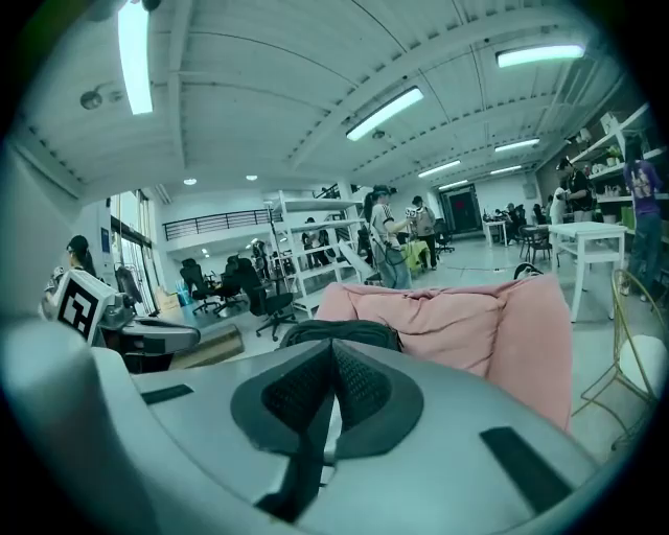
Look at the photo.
farther from camera: pixel x=457, y=139 than the seat at pixel x=470, y=325? Yes.
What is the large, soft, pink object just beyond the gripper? It appears to be a cushioned seat, such as a sofa.
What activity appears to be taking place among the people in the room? Standing and working in a shared workspace
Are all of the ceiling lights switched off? No, the ceiling lights are switched on.
the depth at pixel x=257, y=293? Round it. 201 cm.
